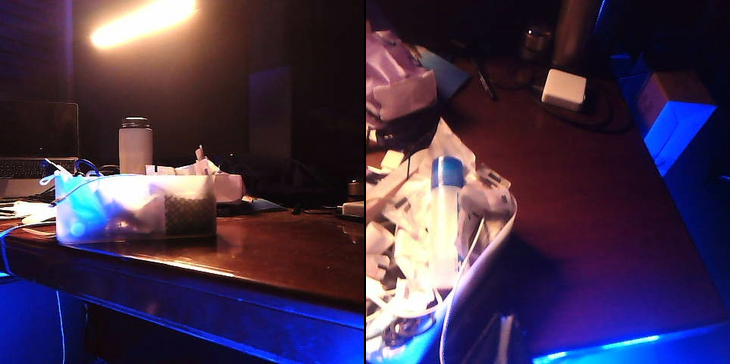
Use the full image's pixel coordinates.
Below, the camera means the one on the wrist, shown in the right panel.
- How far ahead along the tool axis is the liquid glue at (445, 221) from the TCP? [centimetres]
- About 25.6 cm.
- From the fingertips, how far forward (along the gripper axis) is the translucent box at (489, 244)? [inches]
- Something like 9.8 in.
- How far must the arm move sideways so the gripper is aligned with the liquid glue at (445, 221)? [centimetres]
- For the liquid glue at (445, 221): 9.9 cm left.
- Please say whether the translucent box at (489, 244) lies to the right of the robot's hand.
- No
